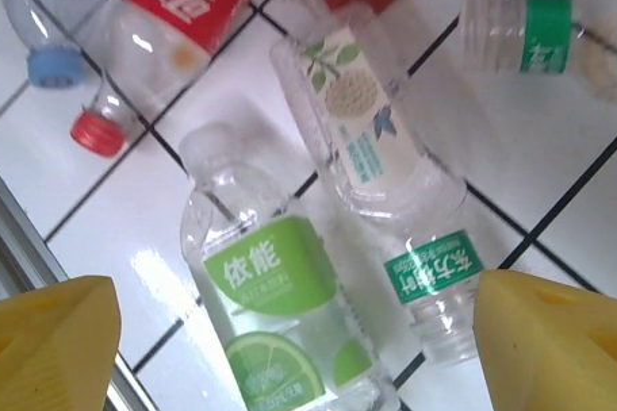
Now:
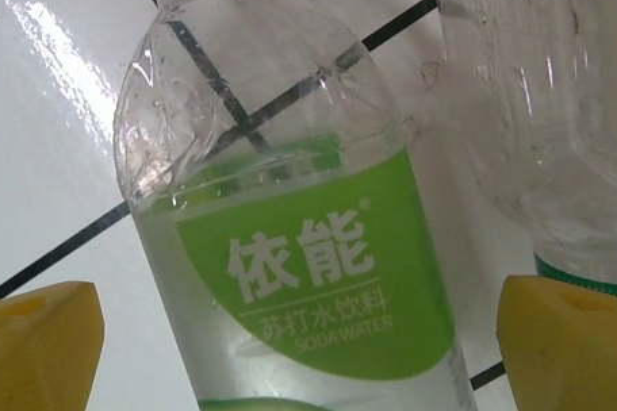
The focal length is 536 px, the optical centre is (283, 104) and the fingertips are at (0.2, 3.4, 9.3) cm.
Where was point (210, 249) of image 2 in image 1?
[217, 269]
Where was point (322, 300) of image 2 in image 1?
[262, 281]
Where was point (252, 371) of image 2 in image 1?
[240, 321]
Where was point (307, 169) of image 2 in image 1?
[250, 228]
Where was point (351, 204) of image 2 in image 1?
[267, 237]
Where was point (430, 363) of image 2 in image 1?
[316, 304]
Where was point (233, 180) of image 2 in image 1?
[223, 240]
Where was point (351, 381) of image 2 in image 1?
[280, 317]
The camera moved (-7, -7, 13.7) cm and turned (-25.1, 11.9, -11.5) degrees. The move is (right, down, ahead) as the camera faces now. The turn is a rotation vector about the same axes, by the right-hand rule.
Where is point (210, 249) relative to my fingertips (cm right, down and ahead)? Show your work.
In image 1: (217, 269)
Lens distortion: small
Corrected for the turn = (217, 269) rotated by (25.1, -11.9, 11.5) degrees = (93, 3)
Shift in y = 3 − 249 = -246 px
Pixels from centre = 3 − 104 = -101 px
Depth = (focal length × move down − pixels from centre × move ahead) ÷ shift = (536 × (-7) − (-101) × 13.7) ÷ (-246) = (-3752 − (-1383.7)) ÷ (-246) = -2368.3 ÷ (-246) = 9.6 cm
Right of the camera = (x − centre x) × depth ÷ focal length = (210 − 283) × 9.6 ÷ 536 = -1.3 cm
Down from the camera = (y − centre y) × depth ÷ focal length = (249 − 104) × 9.6 ÷ 536 = 2.6 cm
From the fingertips = (right, down, depth) − fingertips = (-1.3, 2.6, 9.6) − (0.2, 3.4, 9.3) = (-1.5, -0.8, 0.3) cm
Between the fingers? maybe
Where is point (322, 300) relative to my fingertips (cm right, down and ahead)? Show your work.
In image 1: (262, 281)
Lens distortion: small
Corrected for the turn = (262, 281) rotated by (25.1, -11.9, 11.5) degrees = (139, 23)
Shift in y = 23 − 300 = -277 px
Pixels from centre = 23 − 104 = -81 px
Depth = (focal length × move down − pixels from centre × move ahead) ÷ shift = (536 × (-7) − (-81) × 13.7) ÷ (-277) = (-3752 − (-1109.7)) ÷ (-277) = -2642.3 ÷ (-277) = 9.5 cm
Right of the camera = (x − centre x) × depth ÷ focal length = (322 − 283) × 9.5 ÷ 536 = 0.7 cm
Down from the camera = (y − centre y) × depth ÷ focal length = (300 − 104) × 9.5 ÷ 536 = 3.5 cm
From the fingertips = (right, down, depth) − fingertips = (0.7, 3.5, 9.5) − (0.2, 3.4, 9.3) = (0.5, 0.1, 0.2) cm
Between the fingers? yes
